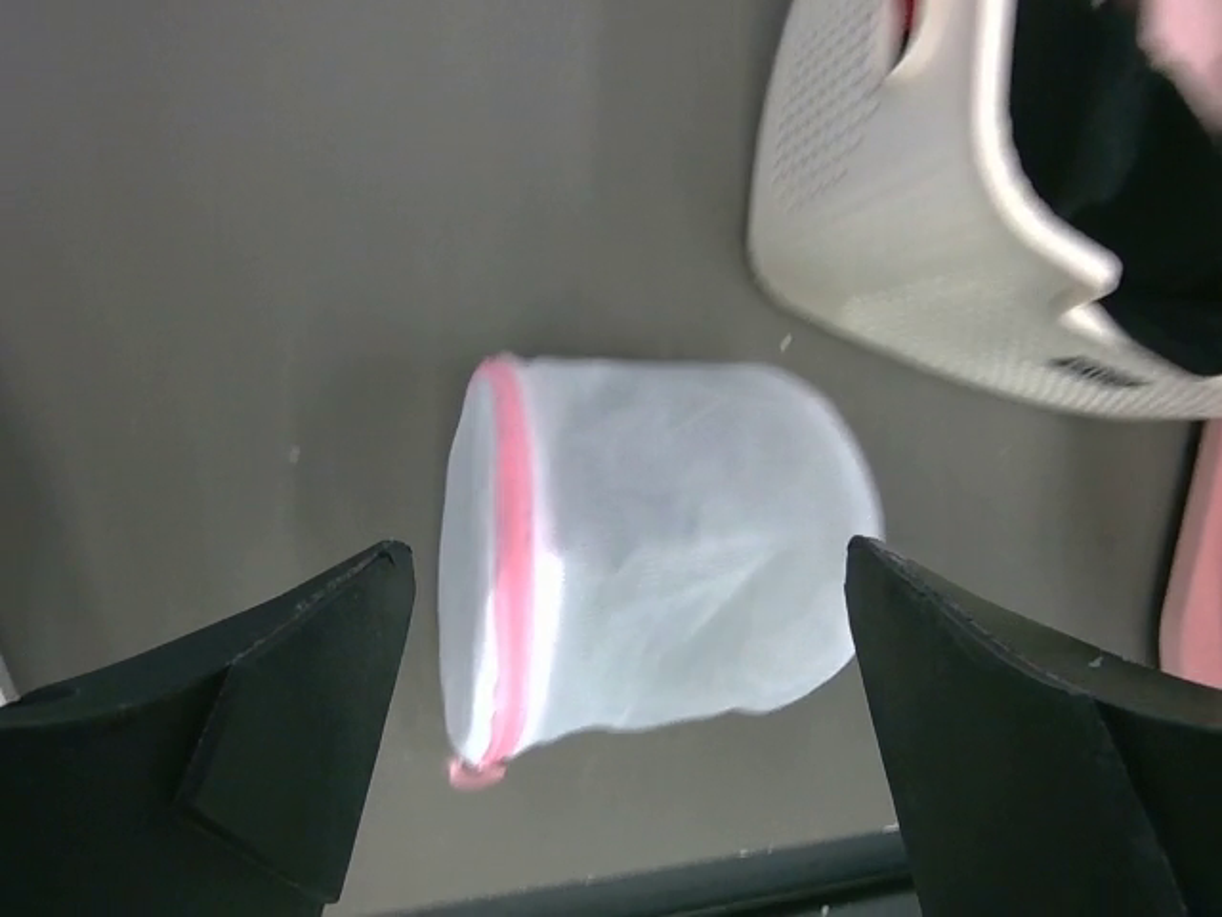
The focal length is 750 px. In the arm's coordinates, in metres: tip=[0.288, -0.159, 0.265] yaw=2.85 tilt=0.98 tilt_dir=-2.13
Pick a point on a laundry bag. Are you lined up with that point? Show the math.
Laundry bag: pixel (650, 574)
Going straight down, the gripper lands at: (509, 536)
Error right in the picture ≈ 0.051 m
Error up in the picture ≈ -0.014 m
Picture right, in the arm's axes = (cos(yaw), sin(yaw)) = (cos(2.85), sin(2.85)) = (-0.958, 0.287)
Picture up, in the arm's axes = (-sin(yaw), cos(yaw)) = (-0.287, -0.958)
Move = error right × picture right + error up × picture up = 0.051 × (-0.958, 0.287) + (-0.014) × (-0.287, -0.958) = (-0.045, 0.028) m
Target = tip + move = (0.288, -0.159) + (-0.045, 0.028) = (0.243, -0.131) m
Length of the move = √((-0.045)² + 0.028²) = 0.053 m
Lined up (within 0.02 m)? 0.053 ≥ 0.02, so no
